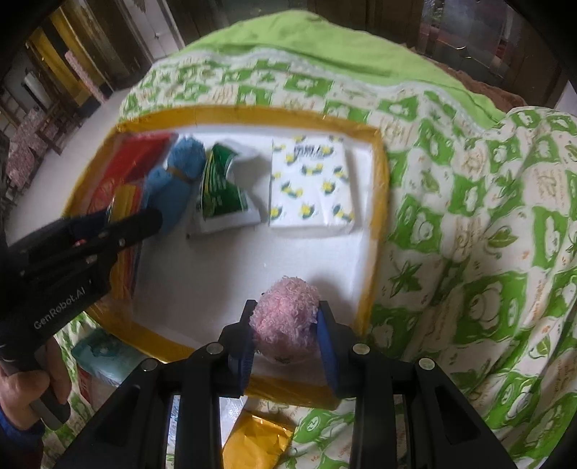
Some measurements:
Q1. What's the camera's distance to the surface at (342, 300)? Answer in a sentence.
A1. From the lens, the surface at (342, 300) is about 142 mm away.

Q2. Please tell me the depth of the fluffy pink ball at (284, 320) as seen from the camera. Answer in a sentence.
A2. Seen from the camera, the fluffy pink ball at (284, 320) lies at a depth of 95 mm.

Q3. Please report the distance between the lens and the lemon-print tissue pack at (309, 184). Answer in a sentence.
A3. Looking through the camera, the lemon-print tissue pack at (309, 184) is about 139 mm away.

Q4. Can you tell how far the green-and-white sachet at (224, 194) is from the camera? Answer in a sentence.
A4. The scene depth at the green-and-white sachet at (224, 194) is 147 mm.

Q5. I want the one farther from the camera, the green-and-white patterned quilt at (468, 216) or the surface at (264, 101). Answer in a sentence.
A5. Comparing how far the green-and-white patterned quilt at (468, 216) and the surface at (264, 101) are from the camera, the farther is the surface at (264, 101).

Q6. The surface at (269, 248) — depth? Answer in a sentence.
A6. From where the picture was taken, the surface at (269, 248) is about 157 mm away.

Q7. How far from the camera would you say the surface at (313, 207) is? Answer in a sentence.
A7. The distance from the camera to the surface at (313, 207) is 136 mm.

